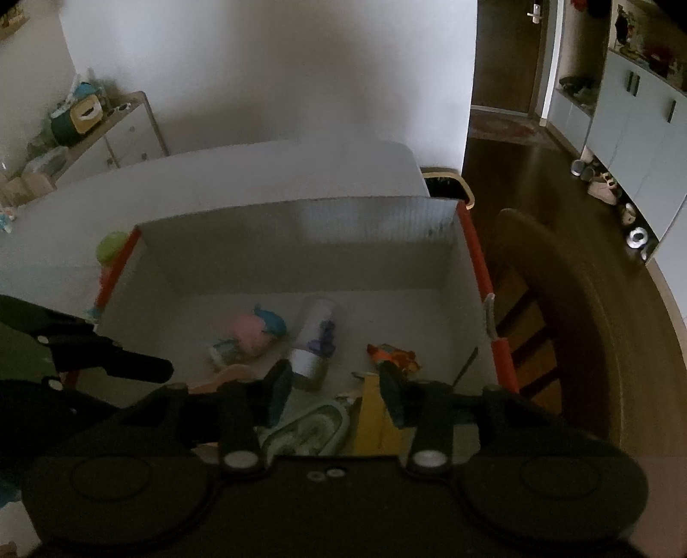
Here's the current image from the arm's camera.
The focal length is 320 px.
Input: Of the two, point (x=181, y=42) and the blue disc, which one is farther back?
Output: Not visible.
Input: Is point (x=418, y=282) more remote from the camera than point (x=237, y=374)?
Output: Yes.
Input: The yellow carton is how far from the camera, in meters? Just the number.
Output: 0.199
